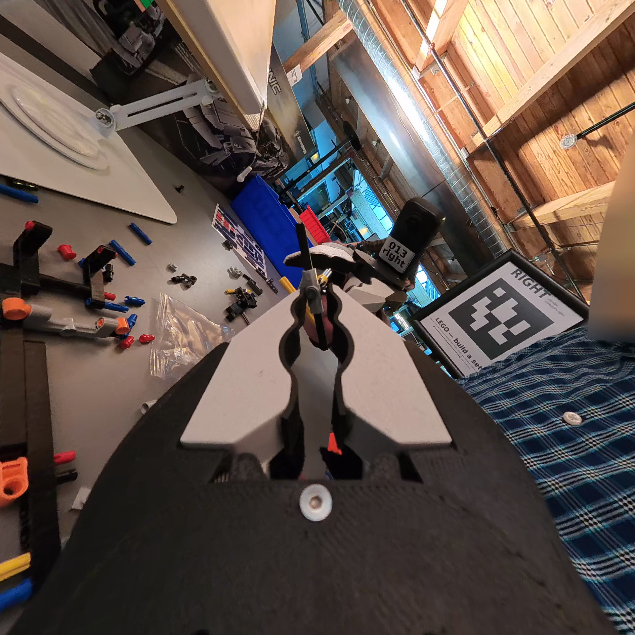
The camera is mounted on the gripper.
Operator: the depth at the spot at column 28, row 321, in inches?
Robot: 5.2 in
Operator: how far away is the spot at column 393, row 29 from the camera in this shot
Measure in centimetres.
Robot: 359.3 cm
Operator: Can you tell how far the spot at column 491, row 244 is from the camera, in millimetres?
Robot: 3721 mm
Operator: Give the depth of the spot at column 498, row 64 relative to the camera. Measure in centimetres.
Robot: 294.3 cm
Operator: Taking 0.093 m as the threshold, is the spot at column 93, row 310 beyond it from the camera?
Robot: yes
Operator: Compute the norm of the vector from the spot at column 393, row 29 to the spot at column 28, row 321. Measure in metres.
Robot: 5.335 m
